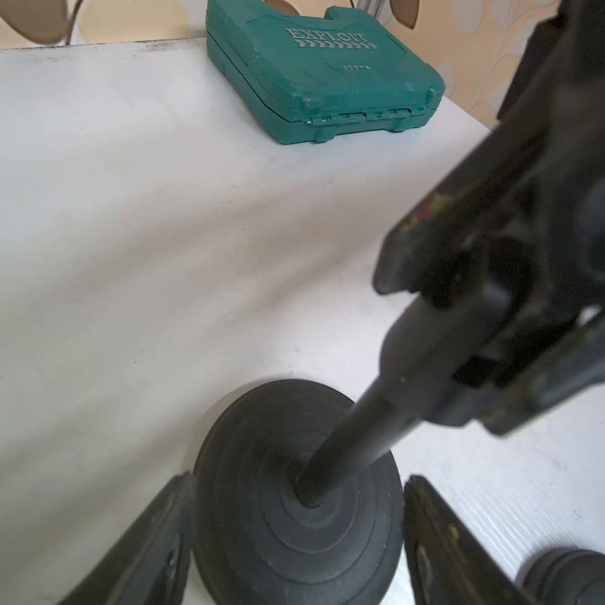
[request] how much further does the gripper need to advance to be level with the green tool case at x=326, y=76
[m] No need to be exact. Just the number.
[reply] 0.33
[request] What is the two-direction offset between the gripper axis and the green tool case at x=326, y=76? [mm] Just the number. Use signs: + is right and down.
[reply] [26, -124]
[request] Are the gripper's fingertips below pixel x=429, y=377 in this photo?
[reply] yes
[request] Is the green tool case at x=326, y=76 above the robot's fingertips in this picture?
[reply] yes
